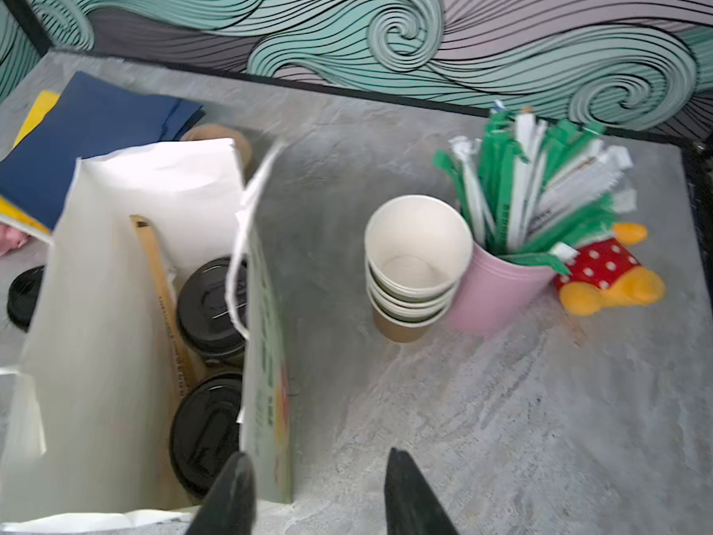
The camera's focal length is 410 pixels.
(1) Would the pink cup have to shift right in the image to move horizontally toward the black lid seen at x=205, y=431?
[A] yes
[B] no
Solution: B
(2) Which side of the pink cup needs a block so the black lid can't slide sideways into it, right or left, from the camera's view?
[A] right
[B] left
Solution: B
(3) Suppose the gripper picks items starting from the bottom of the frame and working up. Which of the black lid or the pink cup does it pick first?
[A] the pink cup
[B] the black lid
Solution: B
